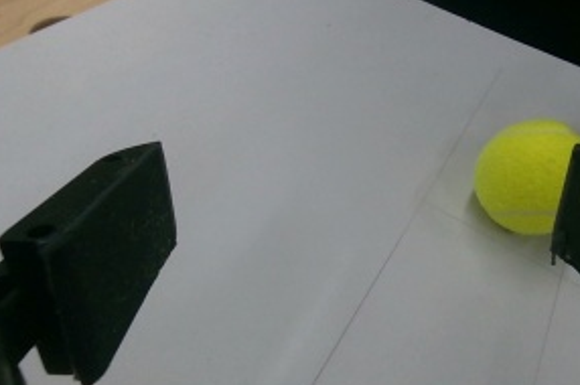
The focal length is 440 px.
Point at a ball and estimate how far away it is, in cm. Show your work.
Pixel: (526, 175)
Edge pixels: (503, 227), (541, 120)
Span in the image = sqrt((541 - 503)^2 + (227 - 120)^2) = 114 px
Actual span ≈ 6.3 cm
Depth = focal length * actual span / span in the image = 440 * 6.3 / 114 = 24.3 cm
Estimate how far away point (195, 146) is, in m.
0.275
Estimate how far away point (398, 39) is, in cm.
39.7
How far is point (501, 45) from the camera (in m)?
0.420
